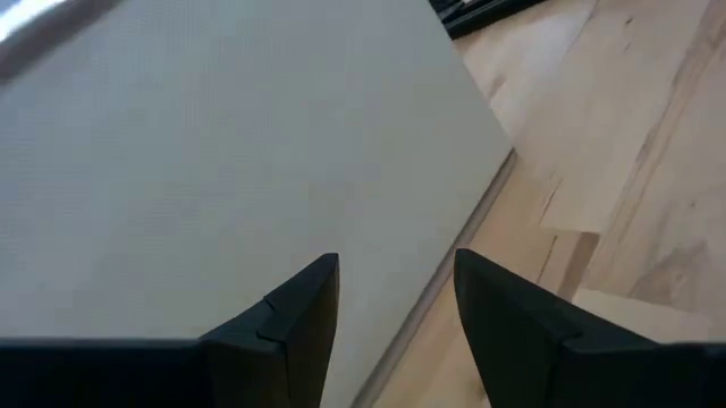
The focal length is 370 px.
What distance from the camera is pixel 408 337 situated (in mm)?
199

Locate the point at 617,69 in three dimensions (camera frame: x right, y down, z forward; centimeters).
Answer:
(17.4, -9.6, 25.2)

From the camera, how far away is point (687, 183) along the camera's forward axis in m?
0.165

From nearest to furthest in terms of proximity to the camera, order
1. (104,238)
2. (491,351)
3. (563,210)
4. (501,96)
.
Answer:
(491,351), (104,238), (563,210), (501,96)

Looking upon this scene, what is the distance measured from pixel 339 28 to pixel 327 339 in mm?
145

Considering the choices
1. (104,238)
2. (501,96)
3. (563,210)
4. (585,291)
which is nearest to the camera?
(104,238)

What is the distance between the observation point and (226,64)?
0.489 feet

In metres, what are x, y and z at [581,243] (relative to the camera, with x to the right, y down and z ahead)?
(0.106, 0.017, 0.179)

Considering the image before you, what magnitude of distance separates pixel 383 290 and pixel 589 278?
3.75 inches

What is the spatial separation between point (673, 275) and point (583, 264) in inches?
1.32

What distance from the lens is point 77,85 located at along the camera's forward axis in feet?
0.419

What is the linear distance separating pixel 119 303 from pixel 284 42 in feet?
0.408

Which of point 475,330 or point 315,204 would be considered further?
point 315,204

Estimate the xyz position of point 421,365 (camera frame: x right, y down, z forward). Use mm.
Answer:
(29, 82, 190)

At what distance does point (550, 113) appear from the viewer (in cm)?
26.6

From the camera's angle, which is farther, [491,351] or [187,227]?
[187,227]

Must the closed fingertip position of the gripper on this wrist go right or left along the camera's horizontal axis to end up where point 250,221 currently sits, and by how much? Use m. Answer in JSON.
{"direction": "left", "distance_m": 0.060}

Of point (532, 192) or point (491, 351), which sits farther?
point (532, 192)

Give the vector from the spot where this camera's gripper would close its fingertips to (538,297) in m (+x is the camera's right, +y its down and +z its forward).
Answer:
(0.025, -0.001, -0.036)

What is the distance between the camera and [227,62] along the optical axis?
149 millimetres

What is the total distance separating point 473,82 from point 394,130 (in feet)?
0.222

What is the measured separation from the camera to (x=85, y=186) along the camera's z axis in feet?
0.426

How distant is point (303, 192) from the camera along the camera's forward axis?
0.167 meters

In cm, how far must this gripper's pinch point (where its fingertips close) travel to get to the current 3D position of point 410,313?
9.8

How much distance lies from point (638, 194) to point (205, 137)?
0.200 metres

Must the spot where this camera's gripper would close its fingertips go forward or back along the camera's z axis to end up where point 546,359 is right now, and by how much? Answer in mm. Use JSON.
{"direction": "back", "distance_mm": 48}

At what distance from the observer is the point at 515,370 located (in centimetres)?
7.2
